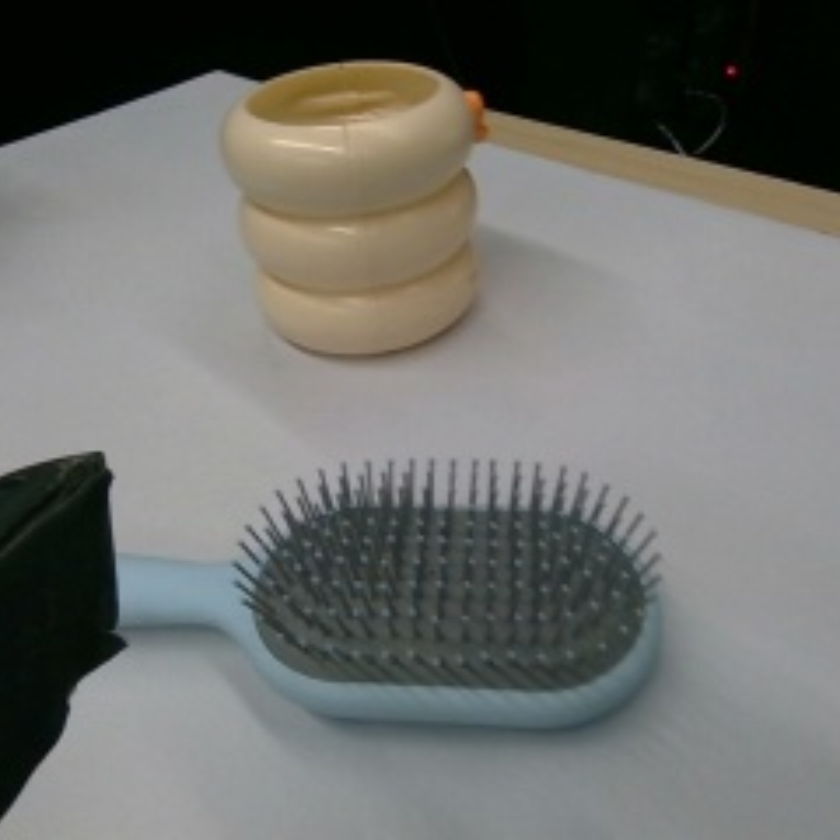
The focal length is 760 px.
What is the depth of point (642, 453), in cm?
27.3
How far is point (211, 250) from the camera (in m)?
0.425
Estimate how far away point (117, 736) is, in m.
0.210
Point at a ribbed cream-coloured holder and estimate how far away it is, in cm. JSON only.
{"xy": [351, 134], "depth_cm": 27.3}
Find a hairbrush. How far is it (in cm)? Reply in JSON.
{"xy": [439, 593], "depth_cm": 20.5}
